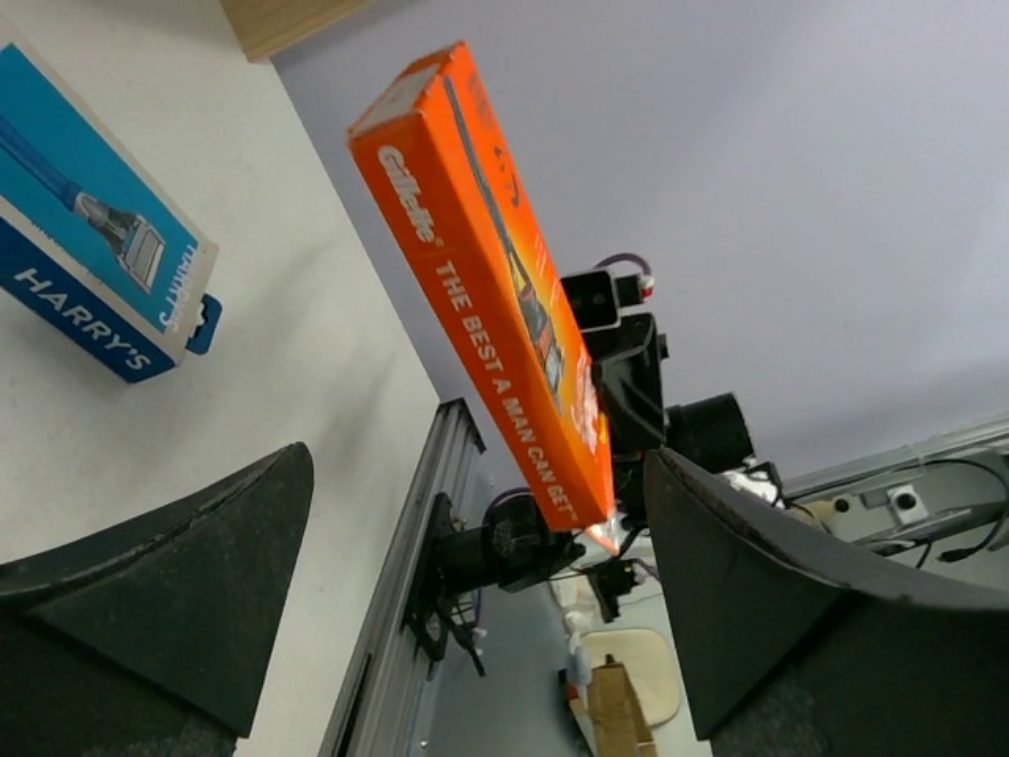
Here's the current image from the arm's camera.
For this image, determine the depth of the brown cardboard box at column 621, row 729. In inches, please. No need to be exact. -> 51
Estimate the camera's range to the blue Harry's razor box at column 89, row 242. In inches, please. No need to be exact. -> 12
